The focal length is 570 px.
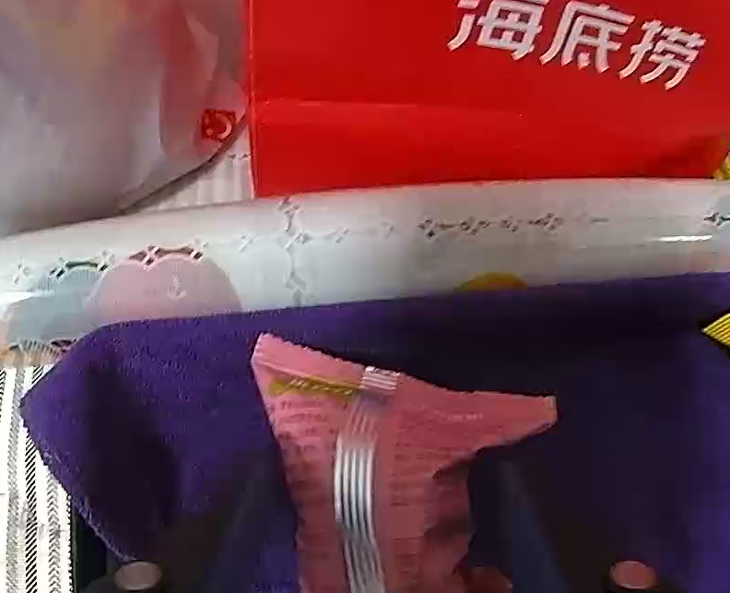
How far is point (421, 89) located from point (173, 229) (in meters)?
0.096

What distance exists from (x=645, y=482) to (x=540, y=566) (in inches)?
4.70

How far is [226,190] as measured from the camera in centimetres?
23.2

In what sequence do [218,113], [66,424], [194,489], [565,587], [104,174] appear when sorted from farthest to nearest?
1. [218,113]
2. [104,174]
3. [194,489]
4. [66,424]
5. [565,587]

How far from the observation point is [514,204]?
6.96 inches

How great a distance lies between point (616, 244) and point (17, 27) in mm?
199

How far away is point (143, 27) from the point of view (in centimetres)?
17.2

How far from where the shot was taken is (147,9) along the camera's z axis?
17.3 centimetres

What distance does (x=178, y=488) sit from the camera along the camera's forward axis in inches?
5.99

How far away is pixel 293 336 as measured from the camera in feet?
0.516

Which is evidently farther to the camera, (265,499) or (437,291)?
(437,291)

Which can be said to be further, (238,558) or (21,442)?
(21,442)

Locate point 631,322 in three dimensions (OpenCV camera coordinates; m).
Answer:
(0.094, 0.008, 0.184)

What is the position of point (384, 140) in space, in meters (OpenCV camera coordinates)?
(0.007, -0.058, 0.204)

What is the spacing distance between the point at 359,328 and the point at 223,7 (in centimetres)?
17.5

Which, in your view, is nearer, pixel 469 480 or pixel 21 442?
pixel 469 480

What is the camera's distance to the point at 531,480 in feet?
0.321

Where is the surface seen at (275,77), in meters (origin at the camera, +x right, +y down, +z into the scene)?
(-0.030, -0.072, 0.176)

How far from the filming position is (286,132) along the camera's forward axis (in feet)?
0.647

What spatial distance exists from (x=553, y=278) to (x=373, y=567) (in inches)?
4.30

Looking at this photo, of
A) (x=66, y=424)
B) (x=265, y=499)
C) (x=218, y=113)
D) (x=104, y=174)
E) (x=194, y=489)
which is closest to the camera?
(x=265, y=499)

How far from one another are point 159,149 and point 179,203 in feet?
0.101

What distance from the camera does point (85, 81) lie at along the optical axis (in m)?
0.153
